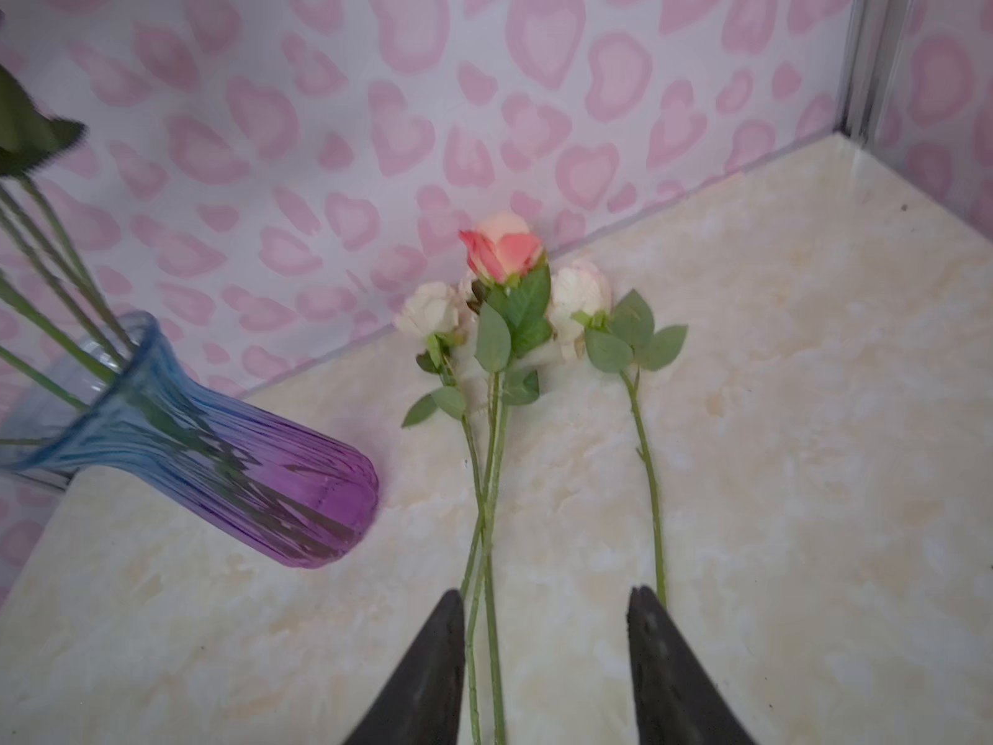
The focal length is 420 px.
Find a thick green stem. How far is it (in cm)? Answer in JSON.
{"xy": [631, 386], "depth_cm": 36.3}
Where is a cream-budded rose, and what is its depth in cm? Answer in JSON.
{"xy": [581, 290], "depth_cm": 38.6}
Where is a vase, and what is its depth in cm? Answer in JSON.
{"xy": [280, 485], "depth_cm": 31.6}
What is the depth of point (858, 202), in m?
0.39
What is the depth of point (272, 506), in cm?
31.4
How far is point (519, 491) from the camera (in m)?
0.35
